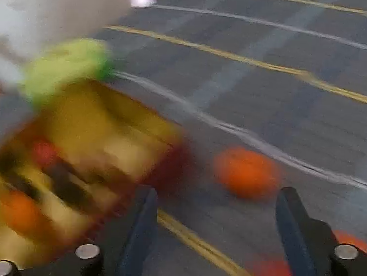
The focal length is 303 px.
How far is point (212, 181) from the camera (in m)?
0.25
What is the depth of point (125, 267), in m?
0.07
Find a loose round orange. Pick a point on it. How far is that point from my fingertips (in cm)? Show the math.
Where the fingertips would meet: at (216, 198), depth ≈ 12.9 cm
Loose round orange: at (247, 172), depth ≈ 21.9 cm
Forward = object depth − fingertip depth = 21.9 − 12.9 = 9.0 cm
Right of the fingertips ≈ 2.3 cm
Down from the fingertips ≈ 0.6 cm
Total distance = √(forward² + right² + down²) = √(9.0² + 2.3² + 0.6²) = 9.3 cm
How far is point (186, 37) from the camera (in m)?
0.47
